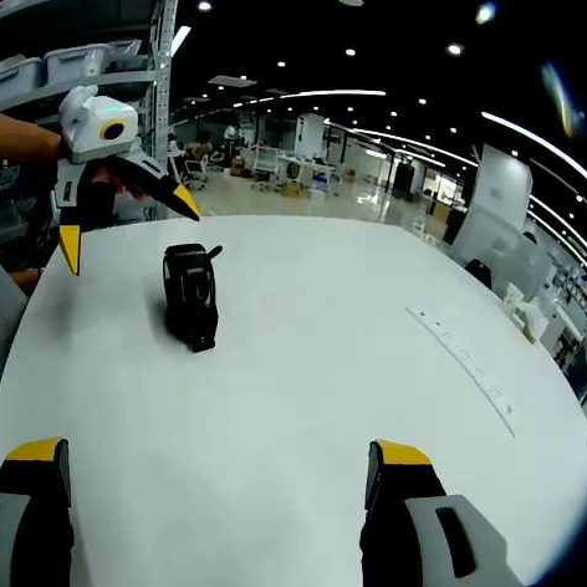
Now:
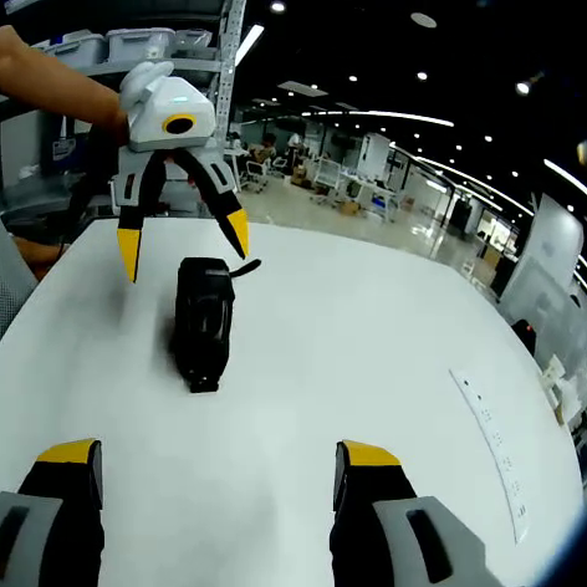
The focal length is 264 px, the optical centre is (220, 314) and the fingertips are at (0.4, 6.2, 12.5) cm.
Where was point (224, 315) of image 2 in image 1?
[210, 284]
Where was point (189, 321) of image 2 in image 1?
[183, 293]
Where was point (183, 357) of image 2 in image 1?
[180, 327]
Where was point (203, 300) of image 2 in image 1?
[192, 273]
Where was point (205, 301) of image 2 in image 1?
[194, 274]
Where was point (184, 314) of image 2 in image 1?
[177, 289]
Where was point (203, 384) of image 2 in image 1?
[203, 343]
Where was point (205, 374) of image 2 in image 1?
[203, 335]
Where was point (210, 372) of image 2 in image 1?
[206, 332]
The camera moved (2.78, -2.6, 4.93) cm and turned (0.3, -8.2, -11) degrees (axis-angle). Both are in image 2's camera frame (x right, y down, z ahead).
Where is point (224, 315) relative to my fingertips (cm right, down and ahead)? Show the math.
Match in image 1: (210, 284)
Lens distortion: small
With the camera's turn undone = (210, 284) rotated by (-0.3, 8.2, 11) degrees = (253, 287)
Shift in x = 253 - 224 = 29 px
Pixels from centre = 253 - 220 = 33 px
Depth = (focal length * move right - pixels from centre * move ahead) / shift = (264 * 2.78 - 33 * 4.93) / 29 = (733.92 - 162.69) / 29 = 571.23 / 29 = 19.7 cm
Right of the camera = (x - centre x) * depth / focal length = (224 - 220) * 19.7 / 264 = 0.3 cm
Down from the camera = (y - centre y) * depth / focal length = (315 - 314) * 19.7 / 264 = 0.1 cm
From the fingertips = (right, down, depth) - fingertips = (0.3, 0.1, 19.7) - (0.4, 6.2, 12.5) = (-0.1, -6.1, 7.2) cm
Between the fingers? no
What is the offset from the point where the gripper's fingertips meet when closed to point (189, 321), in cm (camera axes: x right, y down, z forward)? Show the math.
Match in image 1: (183, 293)
Lens distortion: small
With the camera's turn undone = (183, 293) rotated by (-0.3, 8.2, 11) degrees = (225, 292)
Shift in x = 225 - 189 = 36 px
Pixels from centre = 225 - 220 = 5 px
Depth = (focal length * move right - pixels from centre * move ahead) / shift = (264 * 2.78 - 5 * 4.93) / 36 = (733.92 - 24.65) / 36 = 709.27 / 36 = 19.7 cm
Right of the camera = (x - centre x) * depth / focal length = (189 - 220) * 19.7 / 264 = -2.3 cm
Down from the camera = (y - centre y) * depth / focal length = (321 - 314) * 19.7 / 264 = 0.5 cm
From the fingertips = (right, down, depth) - fingertips = (-2.3, 0.5, 19.7) - (0.4, 6.2, 12.5) = (-2.7, -5.7, 7.2) cm
Between the fingers? no
